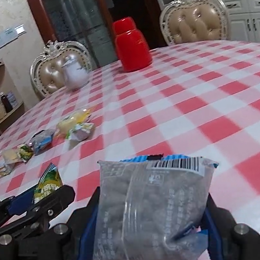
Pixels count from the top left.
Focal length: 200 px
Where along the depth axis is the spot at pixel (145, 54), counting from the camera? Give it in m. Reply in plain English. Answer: The spot at pixel (145, 54) has a depth from the camera of 0.786 m.
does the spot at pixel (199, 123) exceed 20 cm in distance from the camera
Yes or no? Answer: Yes
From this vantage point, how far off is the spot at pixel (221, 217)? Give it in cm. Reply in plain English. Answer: The camera sees the spot at pixel (221, 217) at a depth of 8.2 cm.
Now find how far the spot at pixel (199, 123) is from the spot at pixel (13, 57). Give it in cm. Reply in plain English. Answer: The actual distance between the spot at pixel (13, 57) and the spot at pixel (199, 123) is close to 163.4 cm.
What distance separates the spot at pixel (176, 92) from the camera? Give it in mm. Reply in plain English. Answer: The depth of the spot at pixel (176, 92) is 466 mm.
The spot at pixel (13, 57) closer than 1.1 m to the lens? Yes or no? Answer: No
